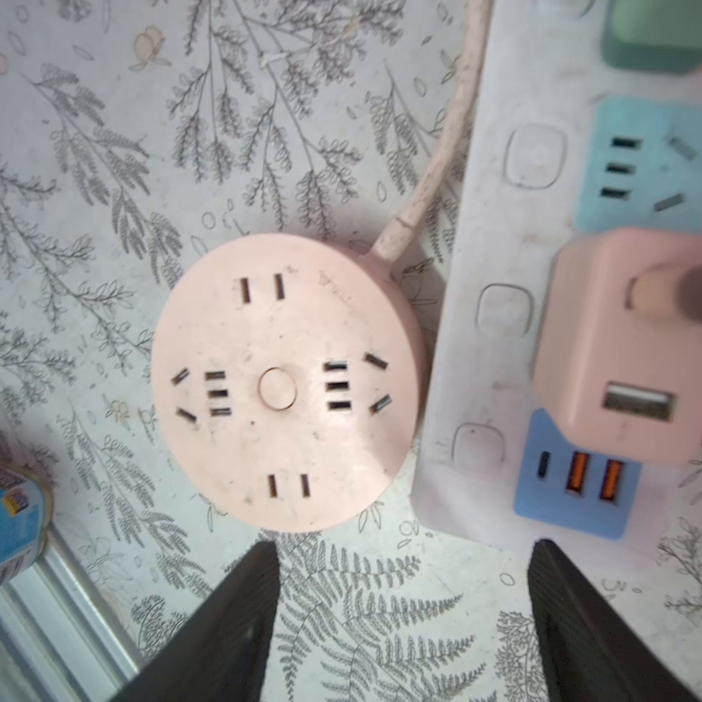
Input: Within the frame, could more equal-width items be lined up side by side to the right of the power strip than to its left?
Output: no
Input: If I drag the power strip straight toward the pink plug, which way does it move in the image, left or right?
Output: right
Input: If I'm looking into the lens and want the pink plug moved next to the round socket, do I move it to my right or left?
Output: right
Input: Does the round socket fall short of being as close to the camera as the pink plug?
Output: yes
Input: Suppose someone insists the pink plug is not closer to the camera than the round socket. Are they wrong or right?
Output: wrong
